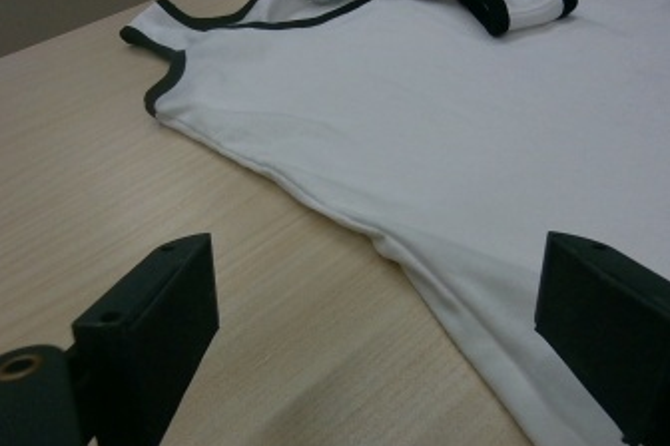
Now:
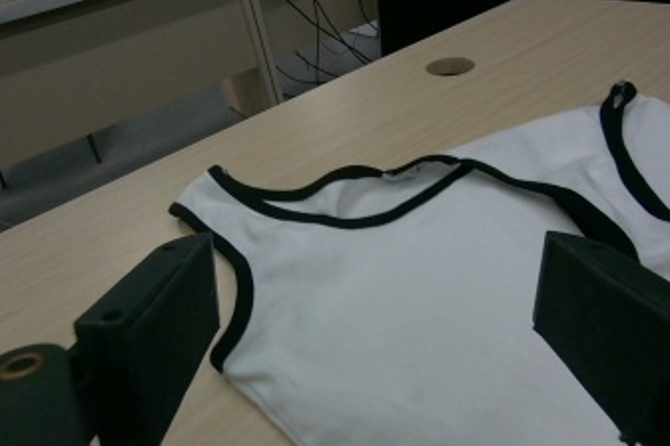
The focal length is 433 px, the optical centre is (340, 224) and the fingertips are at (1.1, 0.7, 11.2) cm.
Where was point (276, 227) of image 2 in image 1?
[213, 32]
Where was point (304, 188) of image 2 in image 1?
[241, 6]
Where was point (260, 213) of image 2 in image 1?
[201, 28]
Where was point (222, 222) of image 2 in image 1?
[167, 38]
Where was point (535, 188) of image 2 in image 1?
out of view
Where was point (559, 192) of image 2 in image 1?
out of view
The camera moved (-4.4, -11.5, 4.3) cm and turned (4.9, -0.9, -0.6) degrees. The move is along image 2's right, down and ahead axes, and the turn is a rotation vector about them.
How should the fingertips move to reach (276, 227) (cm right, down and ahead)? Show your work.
Same point in image 1: (213, 32)
Lens distortion: small
Corrected for the turn = (213, 32) rotated by (-4.9, 0.9, 0.6) degrees = (226, 74)
Disparity in y = 74 - 227 = -153 px
Pixels from centre = 74 - 224 = -150 px
Depth = (focal length * move down - pixels from centre * move ahead) / disparity = (433 * (-11.5) - (-150) * 4.3) / (-153) = (-4979.5 - (-645)) / (-153) = -4334.5 / (-153) = 28.3 cm
Right of the camera = (x - centre x) * depth / focal length = (276 - 340) * 28.3 / 433 = -4.2 cm
Down from the camera = (y - centre y) * depth / focal length = (227 - 224) * 28.3 / 433 = 0.2 cm
From the fingertips = (right, down, depth) - fingertips = (-4.2, 0.2, 28.3) - (1.1, 0.7, 11.2) = (-5.3, -0.5, 17.1) cm
If I closed now, would that point be between the fingertips? no
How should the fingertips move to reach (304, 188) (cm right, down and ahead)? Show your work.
Same point in image 1: (241, 6)
Lens distortion: small
Corrected for the turn = (241, 6) rotated by (-4.9, 0.9, 0.6) degrees = (254, 50)
Disparity in y = 50 - 188 = -138 px
Pixels from centre = 50 - 224 = -174 px
Depth = (focal length * move down - pixels from centre * move ahead) / disparity = (433 * (-11.5) - (-174) * 4.3) / (-138) = (-4979.5 - (-748.2)) / (-138) = -4231.3 / (-138) = 30.7 cm
Right of the camera = (x - centre x) * depth / focal length = (304 - 340) * 30.7 / 433 = -2.6 cm
Down from the camera = (y - centre y) * depth / focal length = (188 - 224) * 30.7 / 433 = -2.6 cm
From the fingertips = (right, down, depth) - fingertips = (-2.6, -2.6, 30.7) - (1.1, 0.7, 11.2) = (-3.7, -3.3, 19.5) cm
If I closed now, would that point be between the fingertips? no
